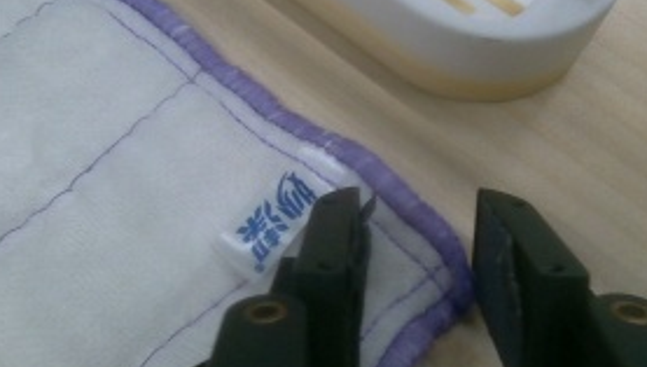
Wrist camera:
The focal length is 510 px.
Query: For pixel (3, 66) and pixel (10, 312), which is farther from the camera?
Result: Pixel (3, 66).
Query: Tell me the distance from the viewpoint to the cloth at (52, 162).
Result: 128 millimetres.
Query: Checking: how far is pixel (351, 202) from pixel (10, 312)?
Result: 80 millimetres.
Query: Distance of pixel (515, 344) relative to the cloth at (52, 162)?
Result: 112 millimetres.
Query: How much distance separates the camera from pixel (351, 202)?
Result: 91 millimetres.
